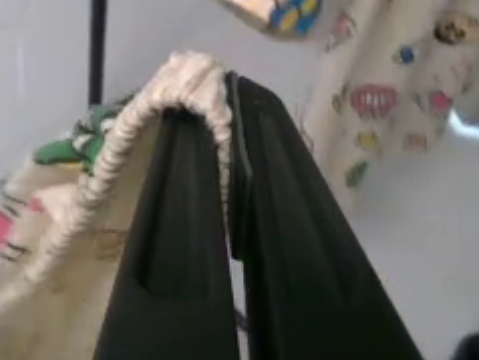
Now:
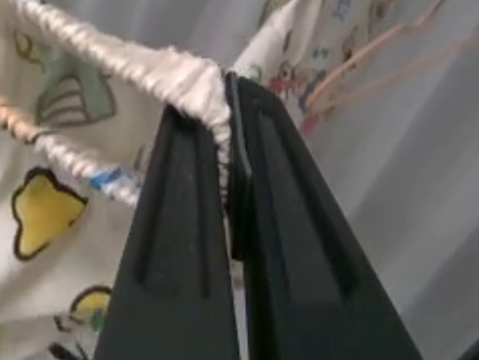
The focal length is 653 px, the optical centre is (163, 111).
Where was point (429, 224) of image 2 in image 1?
out of view
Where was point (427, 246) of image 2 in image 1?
out of view
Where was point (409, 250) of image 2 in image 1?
out of view
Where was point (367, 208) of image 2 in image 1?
out of view
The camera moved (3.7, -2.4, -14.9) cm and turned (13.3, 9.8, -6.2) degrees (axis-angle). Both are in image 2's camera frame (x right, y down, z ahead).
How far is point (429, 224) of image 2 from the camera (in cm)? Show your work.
Same point in image 1: out of view, so can't triangulate
Depth: about 123.3 cm
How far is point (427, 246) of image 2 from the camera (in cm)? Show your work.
Same point in image 1: out of view, so can't triangulate
Depth: about 124.5 cm
